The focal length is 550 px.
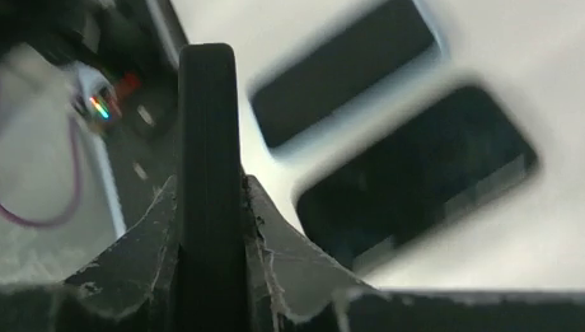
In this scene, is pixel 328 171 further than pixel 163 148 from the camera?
No

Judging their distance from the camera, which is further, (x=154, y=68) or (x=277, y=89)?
(x=154, y=68)

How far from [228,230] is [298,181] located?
0.314m

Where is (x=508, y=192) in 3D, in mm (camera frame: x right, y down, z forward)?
(124, 15, 340)

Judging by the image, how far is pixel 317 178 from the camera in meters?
0.399

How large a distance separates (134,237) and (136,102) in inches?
17.83

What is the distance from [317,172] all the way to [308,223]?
0.039 meters

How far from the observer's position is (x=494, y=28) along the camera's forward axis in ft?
1.205

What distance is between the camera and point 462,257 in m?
0.345

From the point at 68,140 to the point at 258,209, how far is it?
0.524m

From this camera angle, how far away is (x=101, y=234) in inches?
20.24

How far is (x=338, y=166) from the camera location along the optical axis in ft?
1.288

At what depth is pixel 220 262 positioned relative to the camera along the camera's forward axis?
0.099 m

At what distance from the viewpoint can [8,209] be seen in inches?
24.01

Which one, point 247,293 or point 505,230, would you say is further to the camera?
point 505,230

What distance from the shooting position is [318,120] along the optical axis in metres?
0.407

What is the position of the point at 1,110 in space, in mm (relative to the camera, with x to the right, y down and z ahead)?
(-382, -72, 676)

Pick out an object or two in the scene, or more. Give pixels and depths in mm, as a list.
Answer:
- phone (207,135): 110 mm
